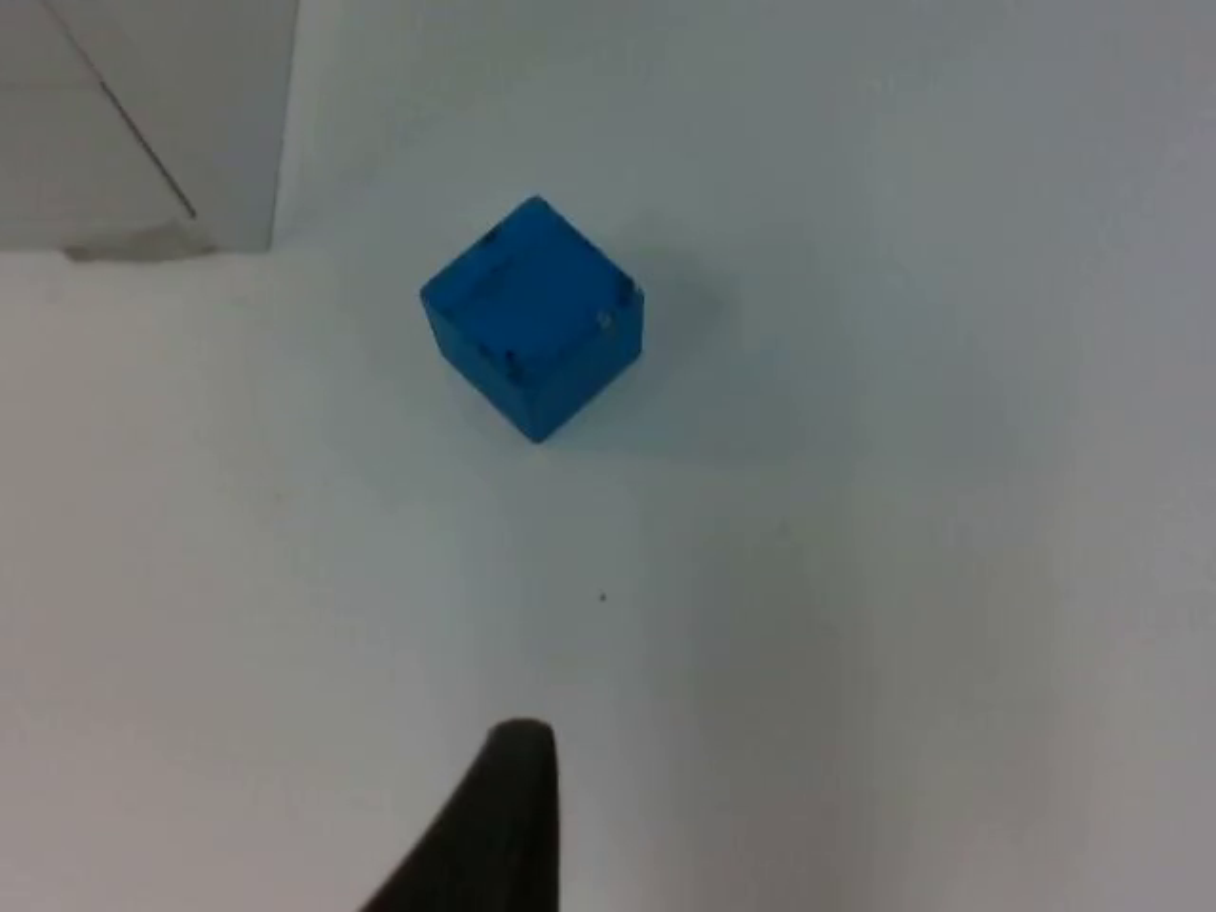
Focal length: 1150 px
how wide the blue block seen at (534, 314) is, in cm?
~6.3 centimetres
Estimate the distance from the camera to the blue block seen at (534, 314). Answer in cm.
~34.9 centimetres
